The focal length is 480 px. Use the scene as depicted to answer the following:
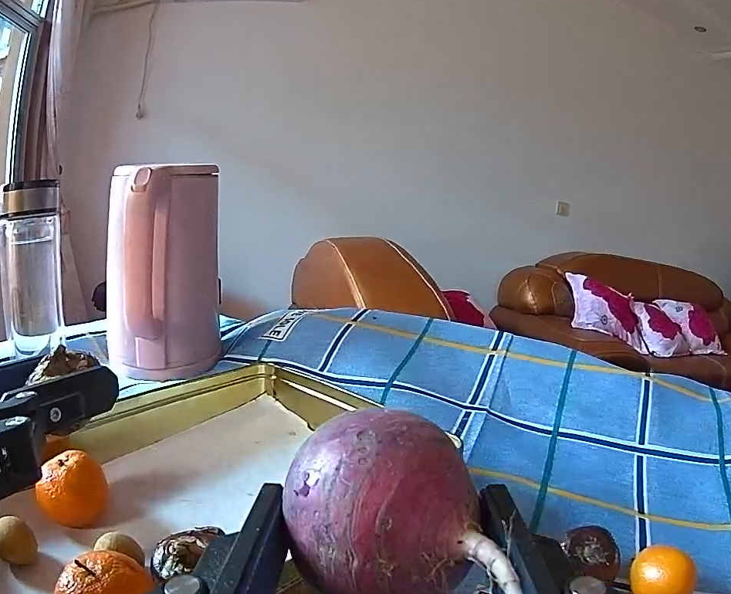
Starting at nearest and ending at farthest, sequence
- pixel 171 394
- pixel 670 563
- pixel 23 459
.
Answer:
pixel 23 459 < pixel 670 563 < pixel 171 394

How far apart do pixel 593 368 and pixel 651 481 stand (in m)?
0.127

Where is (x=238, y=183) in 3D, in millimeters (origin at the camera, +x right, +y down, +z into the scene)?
(-679, -624, 2450)

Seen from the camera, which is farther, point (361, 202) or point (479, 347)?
point (361, 202)

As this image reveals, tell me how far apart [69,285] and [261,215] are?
1081 millimetres

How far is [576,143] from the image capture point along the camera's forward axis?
2.740 meters

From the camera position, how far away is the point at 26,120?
1708 mm

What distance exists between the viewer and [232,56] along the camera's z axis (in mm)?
2294

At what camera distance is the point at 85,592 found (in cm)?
13.5

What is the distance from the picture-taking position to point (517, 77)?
259.5 cm

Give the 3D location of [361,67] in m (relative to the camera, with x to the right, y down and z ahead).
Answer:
(-0.029, -1.291, 2.438)

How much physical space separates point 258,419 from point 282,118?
7.697ft

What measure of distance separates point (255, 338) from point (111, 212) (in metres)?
0.221

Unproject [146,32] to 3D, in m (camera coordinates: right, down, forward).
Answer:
(-1.210, -1.528, 2.160)

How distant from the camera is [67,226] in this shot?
6.767 ft

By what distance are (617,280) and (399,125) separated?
158.9cm

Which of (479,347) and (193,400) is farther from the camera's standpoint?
(479,347)

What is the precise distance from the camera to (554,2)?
2.527 meters

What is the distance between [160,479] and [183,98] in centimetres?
250.2

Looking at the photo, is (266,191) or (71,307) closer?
(71,307)

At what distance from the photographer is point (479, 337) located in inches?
18.61

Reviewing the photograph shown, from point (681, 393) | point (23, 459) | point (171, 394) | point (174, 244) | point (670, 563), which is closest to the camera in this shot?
point (23, 459)

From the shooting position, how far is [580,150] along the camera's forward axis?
2.751 metres
